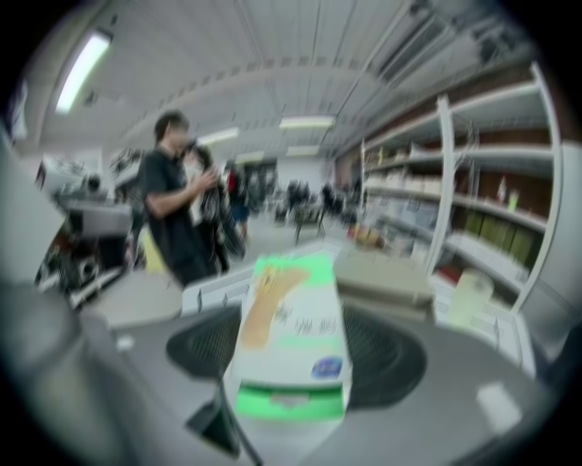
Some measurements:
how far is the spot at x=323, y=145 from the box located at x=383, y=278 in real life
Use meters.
6.03
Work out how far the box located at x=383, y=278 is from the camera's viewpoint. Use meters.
0.27
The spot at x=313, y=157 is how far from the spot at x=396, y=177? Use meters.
4.25
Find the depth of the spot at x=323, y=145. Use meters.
4.85
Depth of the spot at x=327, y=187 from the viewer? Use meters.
4.69
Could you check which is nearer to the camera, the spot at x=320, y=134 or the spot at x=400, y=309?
spot at x=400, y=309
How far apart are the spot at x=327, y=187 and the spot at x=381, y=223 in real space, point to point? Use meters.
3.02
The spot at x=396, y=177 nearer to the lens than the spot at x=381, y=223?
yes
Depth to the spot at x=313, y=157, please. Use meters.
5.11
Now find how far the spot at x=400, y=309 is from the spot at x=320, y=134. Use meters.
5.22
